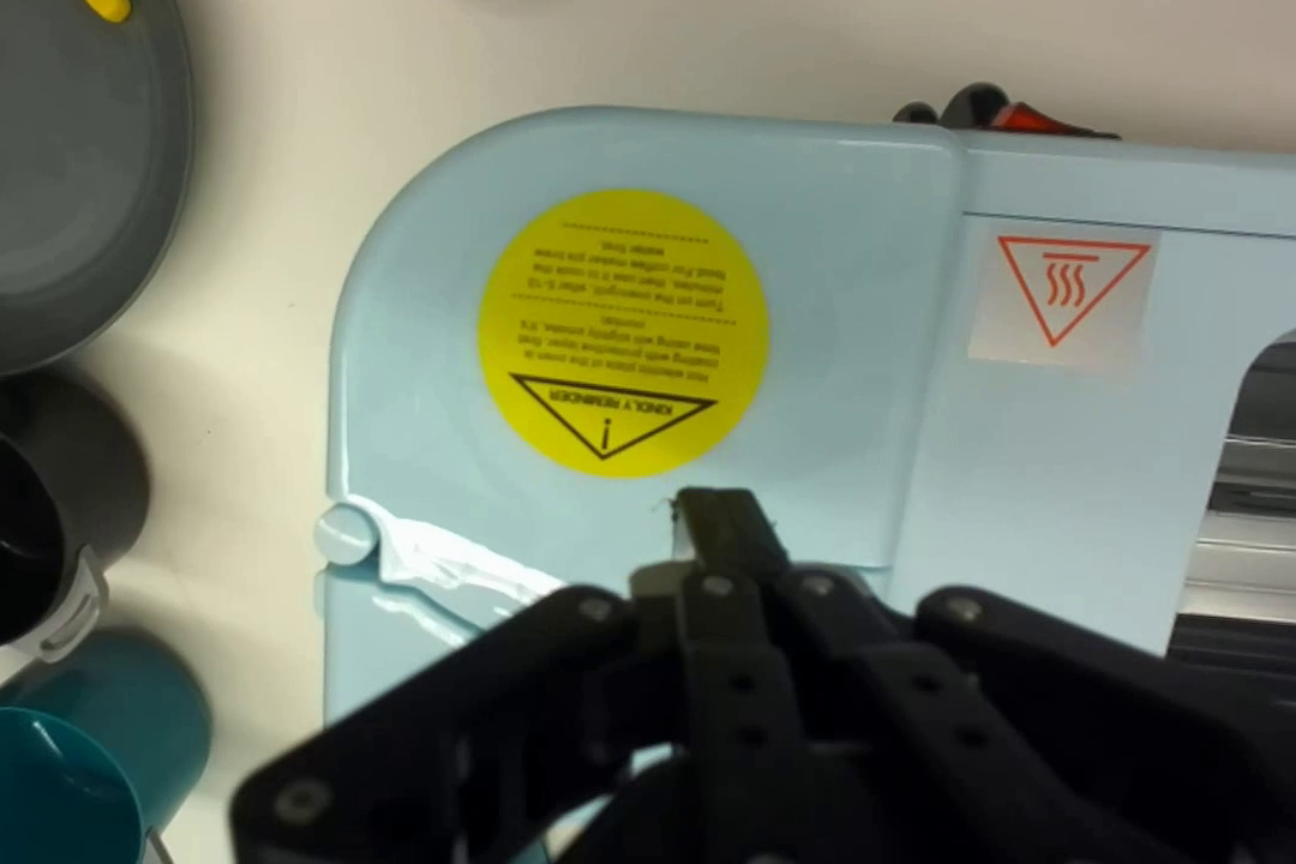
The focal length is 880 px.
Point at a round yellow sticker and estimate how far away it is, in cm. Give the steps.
Position in the image: (623, 331)
Edges: (479, 333), (767, 333)
Span in pixels = 767 - 479 = 288 px
Actual span ~ 6.5 cm
Distance = focal length * actual span / span in pixels = 880 * 6.5 / 288 = 19.9 cm
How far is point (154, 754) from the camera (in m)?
0.427
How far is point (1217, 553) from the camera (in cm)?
22.2
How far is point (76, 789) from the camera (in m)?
0.483
